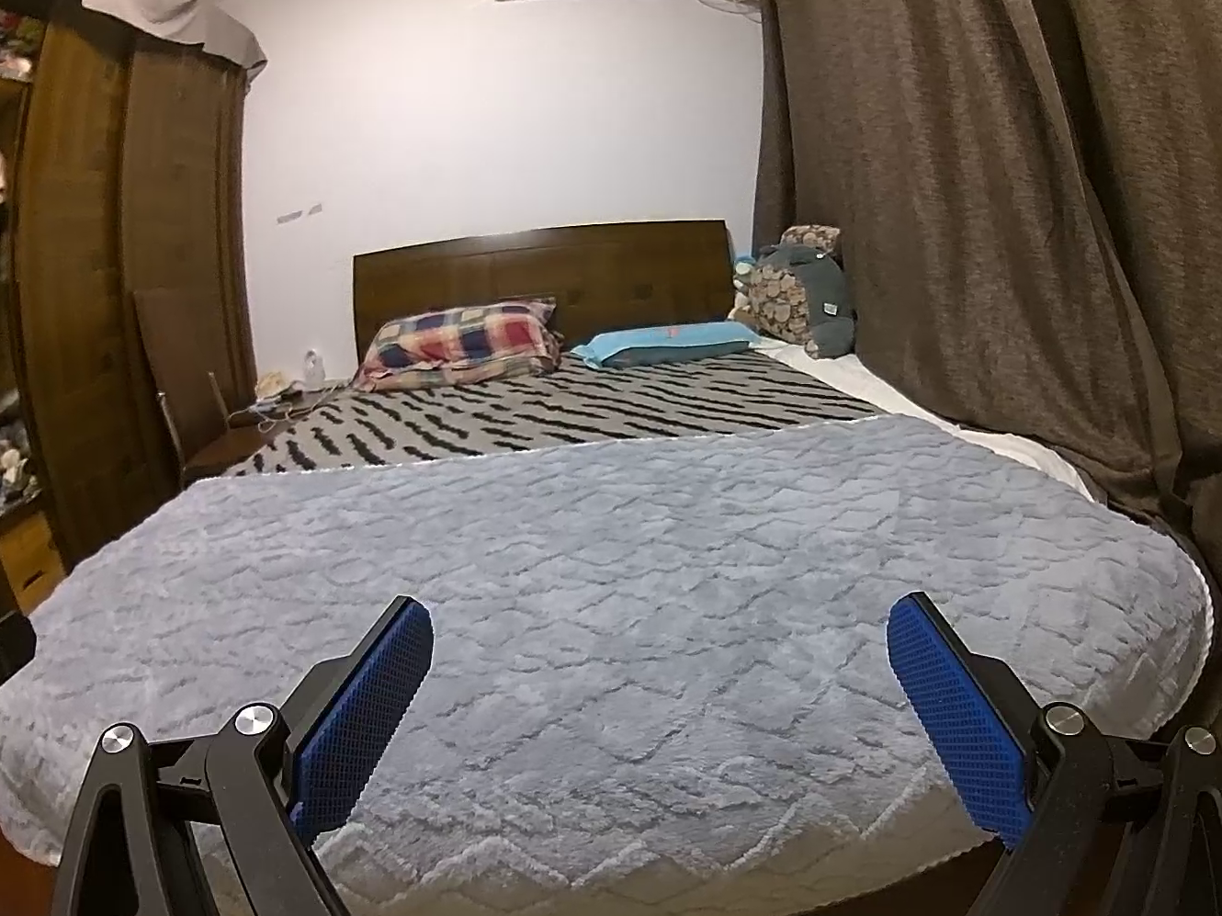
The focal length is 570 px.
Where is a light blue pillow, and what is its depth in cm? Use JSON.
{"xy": [689, 341], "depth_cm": 176.7}
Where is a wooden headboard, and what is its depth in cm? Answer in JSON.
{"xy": [607, 275], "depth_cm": 203.7}
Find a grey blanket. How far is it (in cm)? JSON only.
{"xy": [658, 731], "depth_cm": 33.5}
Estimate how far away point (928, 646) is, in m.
0.097
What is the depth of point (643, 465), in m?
0.834
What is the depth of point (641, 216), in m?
2.062
